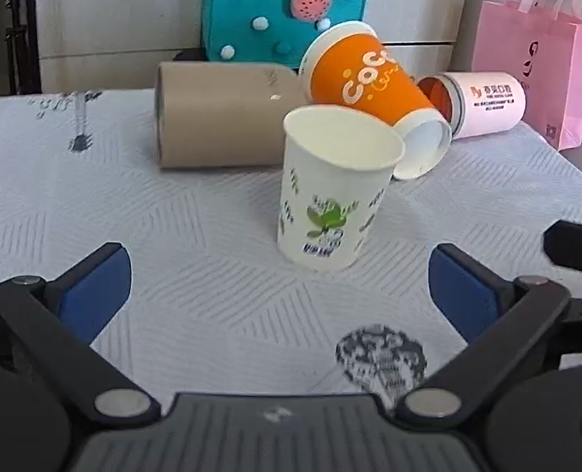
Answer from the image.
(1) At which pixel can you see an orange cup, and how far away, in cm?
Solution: (374, 98), 39.4 centimeters
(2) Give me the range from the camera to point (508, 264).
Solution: 33.8 centimeters
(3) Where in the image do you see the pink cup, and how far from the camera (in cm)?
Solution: (481, 105), 44.1 centimeters
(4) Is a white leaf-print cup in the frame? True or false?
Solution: True
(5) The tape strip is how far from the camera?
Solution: No tape strip in view
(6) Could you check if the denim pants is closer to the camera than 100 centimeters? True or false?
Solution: No denim pants visible
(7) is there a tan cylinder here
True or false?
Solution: True
